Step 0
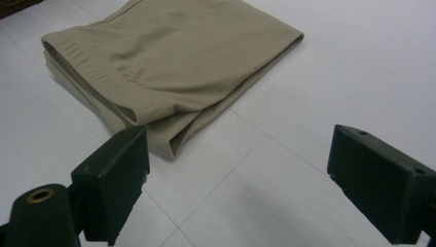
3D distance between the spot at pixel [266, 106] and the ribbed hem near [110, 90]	126 millimetres
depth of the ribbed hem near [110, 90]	170 millimetres
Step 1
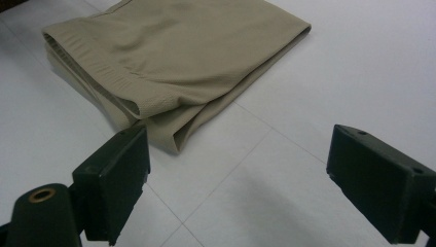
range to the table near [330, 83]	190 millimetres
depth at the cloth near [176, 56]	200 millimetres
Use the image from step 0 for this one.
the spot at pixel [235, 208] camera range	147 millimetres
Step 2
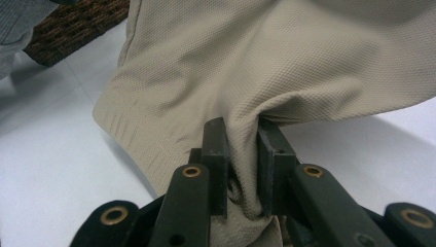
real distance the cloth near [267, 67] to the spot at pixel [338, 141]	99 millimetres
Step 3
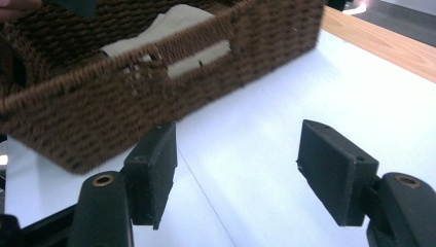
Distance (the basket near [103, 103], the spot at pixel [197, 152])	110 millimetres
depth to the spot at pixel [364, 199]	70 millimetres
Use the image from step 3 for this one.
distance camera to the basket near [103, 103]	215 millimetres
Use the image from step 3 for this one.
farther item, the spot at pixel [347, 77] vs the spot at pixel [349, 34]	The spot at pixel [349, 34]
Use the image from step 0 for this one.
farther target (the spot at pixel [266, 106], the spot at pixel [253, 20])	The spot at pixel [253, 20]
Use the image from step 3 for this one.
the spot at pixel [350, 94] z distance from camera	278 millimetres
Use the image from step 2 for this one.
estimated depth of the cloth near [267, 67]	87 millimetres
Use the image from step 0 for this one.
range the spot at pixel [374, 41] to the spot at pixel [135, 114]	242 millimetres
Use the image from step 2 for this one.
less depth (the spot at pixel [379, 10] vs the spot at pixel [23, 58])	The spot at pixel [379, 10]
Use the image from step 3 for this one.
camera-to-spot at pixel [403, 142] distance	229 millimetres
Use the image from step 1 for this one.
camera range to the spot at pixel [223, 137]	170 millimetres
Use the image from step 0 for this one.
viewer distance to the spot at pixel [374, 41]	227 millimetres
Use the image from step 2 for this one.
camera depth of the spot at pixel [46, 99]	248 millimetres
